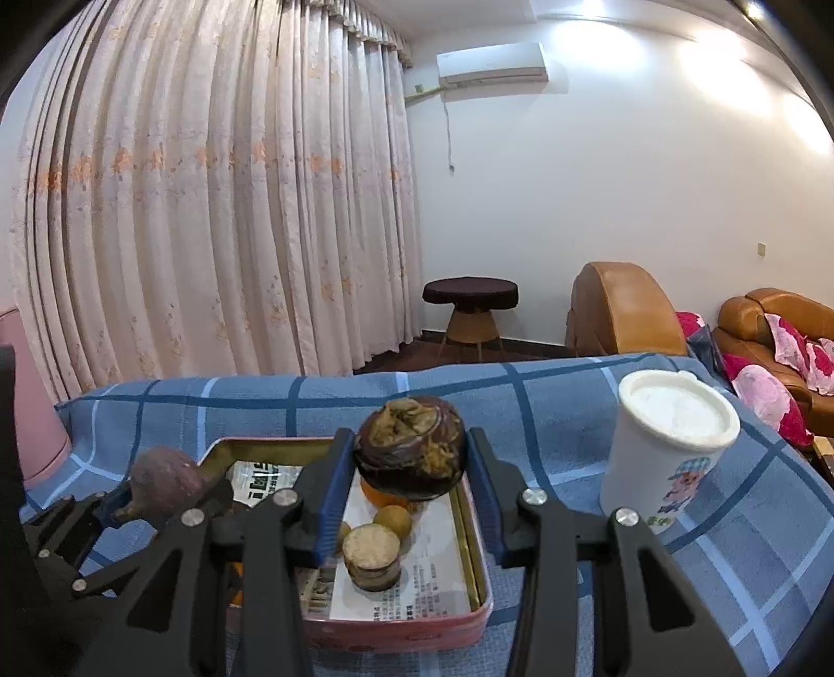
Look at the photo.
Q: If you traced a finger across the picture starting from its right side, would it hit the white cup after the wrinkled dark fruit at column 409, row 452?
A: no
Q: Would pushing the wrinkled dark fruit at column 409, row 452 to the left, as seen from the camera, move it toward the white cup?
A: no
